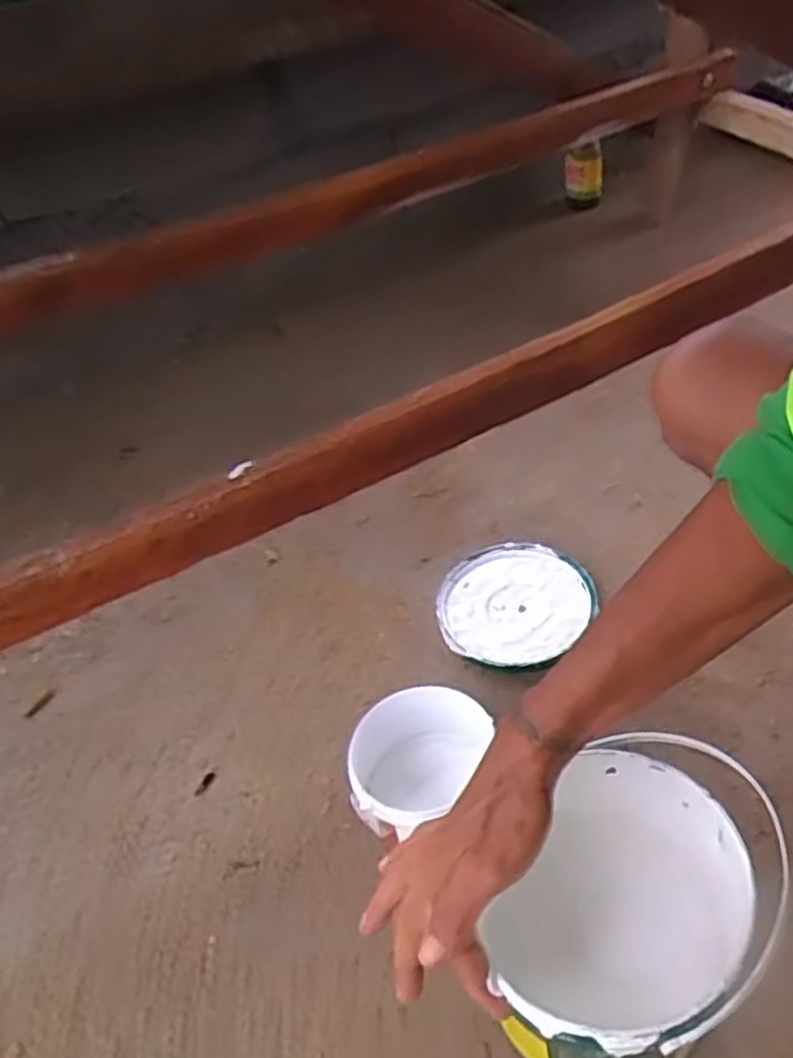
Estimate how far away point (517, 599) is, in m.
0.869
